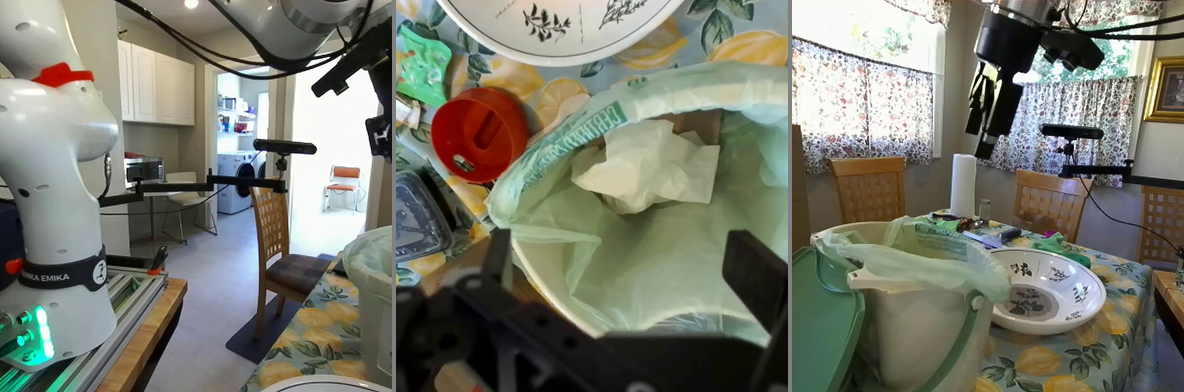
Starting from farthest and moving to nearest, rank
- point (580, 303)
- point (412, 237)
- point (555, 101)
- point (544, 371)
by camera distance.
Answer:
1. point (412, 237)
2. point (555, 101)
3. point (580, 303)
4. point (544, 371)

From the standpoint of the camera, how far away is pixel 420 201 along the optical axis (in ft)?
1.972

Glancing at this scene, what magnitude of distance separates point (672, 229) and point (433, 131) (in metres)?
0.333

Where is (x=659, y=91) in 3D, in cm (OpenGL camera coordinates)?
(4.9, 7.6, -29.9)

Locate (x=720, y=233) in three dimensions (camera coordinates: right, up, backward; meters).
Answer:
(0.122, -0.036, -0.401)

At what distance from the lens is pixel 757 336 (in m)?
0.321

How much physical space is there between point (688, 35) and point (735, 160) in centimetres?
15.0

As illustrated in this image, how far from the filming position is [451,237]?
25.04 inches

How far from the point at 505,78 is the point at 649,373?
0.513 meters

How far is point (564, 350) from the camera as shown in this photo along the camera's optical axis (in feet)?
0.271

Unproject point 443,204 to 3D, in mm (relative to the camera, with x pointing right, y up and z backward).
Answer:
(-251, -14, -655)

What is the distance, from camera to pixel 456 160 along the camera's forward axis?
1.851ft

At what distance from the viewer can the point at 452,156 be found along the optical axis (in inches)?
22.01

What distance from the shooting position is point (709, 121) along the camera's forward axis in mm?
477

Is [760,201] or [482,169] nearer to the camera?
[760,201]

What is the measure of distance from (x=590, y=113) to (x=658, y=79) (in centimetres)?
5.6

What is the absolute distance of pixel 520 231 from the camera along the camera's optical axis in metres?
0.372

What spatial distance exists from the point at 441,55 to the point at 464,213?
261mm

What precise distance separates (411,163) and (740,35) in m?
0.510

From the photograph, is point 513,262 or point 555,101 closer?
point 555,101

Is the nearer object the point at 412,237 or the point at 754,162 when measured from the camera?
the point at 754,162

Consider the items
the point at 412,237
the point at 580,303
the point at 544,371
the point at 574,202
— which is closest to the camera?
the point at 544,371

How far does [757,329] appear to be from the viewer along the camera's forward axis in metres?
0.322
